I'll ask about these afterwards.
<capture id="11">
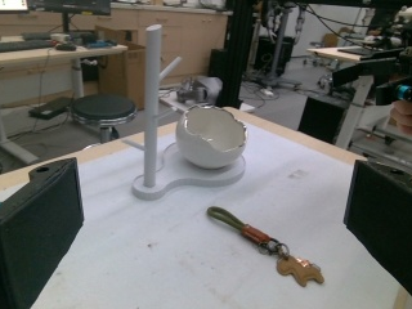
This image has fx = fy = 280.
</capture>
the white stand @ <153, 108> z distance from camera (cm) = 40.0
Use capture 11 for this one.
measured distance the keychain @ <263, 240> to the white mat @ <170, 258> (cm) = 13.1
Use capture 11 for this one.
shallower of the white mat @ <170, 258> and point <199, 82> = white mat @ <170, 258>
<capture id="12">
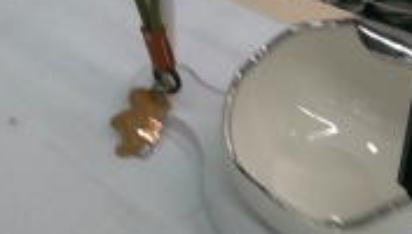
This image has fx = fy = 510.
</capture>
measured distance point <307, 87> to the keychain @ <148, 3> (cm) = 11.8
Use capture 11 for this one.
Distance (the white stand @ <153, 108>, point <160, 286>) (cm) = 23.5
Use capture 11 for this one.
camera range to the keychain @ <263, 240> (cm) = 39.5
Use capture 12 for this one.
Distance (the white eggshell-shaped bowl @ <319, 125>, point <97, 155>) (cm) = 15.7
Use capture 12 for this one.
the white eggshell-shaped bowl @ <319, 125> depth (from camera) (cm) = 34.4
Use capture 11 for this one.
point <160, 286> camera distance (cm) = 32.1
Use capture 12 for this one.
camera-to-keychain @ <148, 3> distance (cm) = 34.0
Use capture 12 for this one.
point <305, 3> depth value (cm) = 52.3
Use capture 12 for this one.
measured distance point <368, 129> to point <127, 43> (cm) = 23.1
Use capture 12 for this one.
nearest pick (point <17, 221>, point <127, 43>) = point <17, 221>
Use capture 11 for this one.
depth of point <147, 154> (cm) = 43.6
